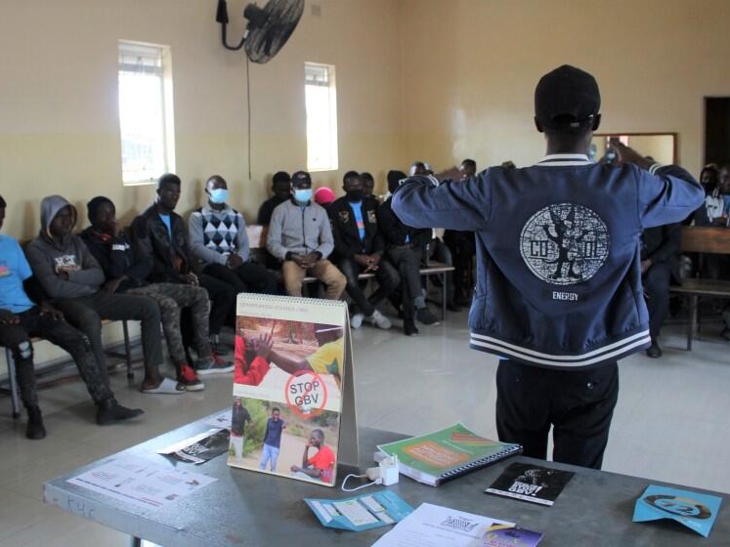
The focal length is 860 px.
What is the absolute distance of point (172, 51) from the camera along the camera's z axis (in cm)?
658

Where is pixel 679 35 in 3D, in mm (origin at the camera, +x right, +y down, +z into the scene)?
(3050, -2310, 8478)

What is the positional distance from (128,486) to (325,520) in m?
0.46

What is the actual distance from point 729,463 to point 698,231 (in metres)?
2.73

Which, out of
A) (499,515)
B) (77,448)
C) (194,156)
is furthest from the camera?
(194,156)

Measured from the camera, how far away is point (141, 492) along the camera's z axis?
177 centimetres

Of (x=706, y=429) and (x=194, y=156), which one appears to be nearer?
(x=706, y=429)

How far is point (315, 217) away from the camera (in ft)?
22.9

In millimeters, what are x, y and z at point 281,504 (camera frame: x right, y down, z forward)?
(-168, 467, 1726)

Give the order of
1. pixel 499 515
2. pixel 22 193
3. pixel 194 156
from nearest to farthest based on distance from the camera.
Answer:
pixel 499 515, pixel 22 193, pixel 194 156

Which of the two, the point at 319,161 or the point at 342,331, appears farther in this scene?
the point at 319,161

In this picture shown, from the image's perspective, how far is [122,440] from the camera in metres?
4.38

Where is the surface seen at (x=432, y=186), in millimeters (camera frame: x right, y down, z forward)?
(167, -218, 2143)

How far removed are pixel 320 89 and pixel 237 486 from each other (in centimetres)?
721

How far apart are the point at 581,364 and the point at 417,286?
5.06 meters

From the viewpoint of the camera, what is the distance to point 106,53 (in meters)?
5.99

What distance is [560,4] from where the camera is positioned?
8.98 m

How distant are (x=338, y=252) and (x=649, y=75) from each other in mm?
3818

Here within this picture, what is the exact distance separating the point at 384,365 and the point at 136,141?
2546 millimetres

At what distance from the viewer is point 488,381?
5.51 metres

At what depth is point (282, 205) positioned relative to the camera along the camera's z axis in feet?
22.7

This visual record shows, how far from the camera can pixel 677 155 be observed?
28.2 feet

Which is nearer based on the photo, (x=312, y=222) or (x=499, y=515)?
(x=499, y=515)
